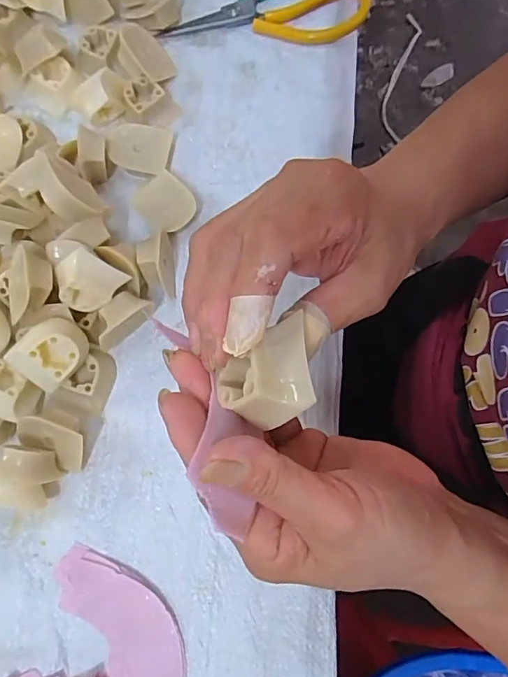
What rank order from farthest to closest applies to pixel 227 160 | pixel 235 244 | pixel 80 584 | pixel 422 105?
pixel 422 105 → pixel 227 160 → pixel 80 584 → pixel 235 244

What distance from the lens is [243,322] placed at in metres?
0.191

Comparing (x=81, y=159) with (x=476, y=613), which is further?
(x=81, y=159)

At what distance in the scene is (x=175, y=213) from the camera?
41.3cm

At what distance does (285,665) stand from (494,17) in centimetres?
158.4

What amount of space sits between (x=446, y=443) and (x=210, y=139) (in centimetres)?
32.3

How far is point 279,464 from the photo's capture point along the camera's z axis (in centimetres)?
18.6

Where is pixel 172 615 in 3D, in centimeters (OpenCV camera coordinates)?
(-5.6, 19.3, 33.6)

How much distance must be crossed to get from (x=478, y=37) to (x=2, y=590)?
5.075 feet

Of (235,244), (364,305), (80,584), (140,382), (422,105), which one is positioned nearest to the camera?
(235,244)

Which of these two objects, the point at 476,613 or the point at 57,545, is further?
the point at 57,545

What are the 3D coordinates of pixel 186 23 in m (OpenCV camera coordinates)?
(-0.060, -0.280, 0.469)

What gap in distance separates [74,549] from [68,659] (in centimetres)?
7.3

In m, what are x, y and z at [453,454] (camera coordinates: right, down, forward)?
(0.158, 0.092, 0.383)

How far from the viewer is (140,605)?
335 millimetres

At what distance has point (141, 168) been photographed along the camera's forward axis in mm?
422

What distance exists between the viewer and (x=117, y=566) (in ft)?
1.133

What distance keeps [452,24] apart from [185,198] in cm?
127.9

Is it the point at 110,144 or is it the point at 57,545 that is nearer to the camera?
the point at 57,545

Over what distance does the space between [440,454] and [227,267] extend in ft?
0.930

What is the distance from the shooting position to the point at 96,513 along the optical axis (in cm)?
36.2

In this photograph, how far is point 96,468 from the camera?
372 millimetres

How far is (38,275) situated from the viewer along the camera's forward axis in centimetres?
35.2
